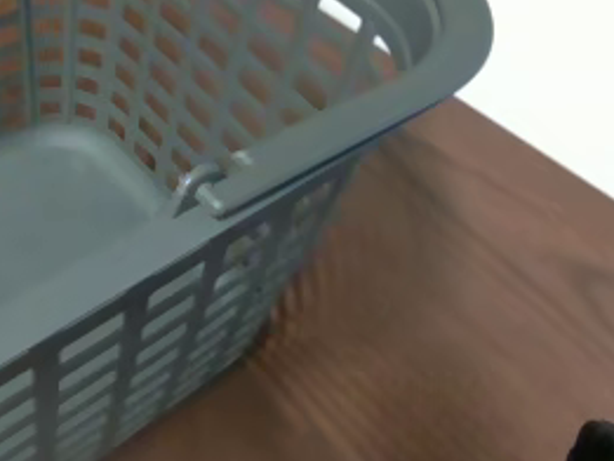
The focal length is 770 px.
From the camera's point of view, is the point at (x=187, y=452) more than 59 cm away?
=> nope
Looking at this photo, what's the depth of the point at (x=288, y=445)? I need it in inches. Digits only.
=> 18.3
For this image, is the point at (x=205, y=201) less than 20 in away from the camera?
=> yep
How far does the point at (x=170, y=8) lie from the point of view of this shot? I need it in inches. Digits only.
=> 17.2
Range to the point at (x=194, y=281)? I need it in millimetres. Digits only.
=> 279
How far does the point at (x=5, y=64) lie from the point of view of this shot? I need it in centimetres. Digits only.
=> 47.5
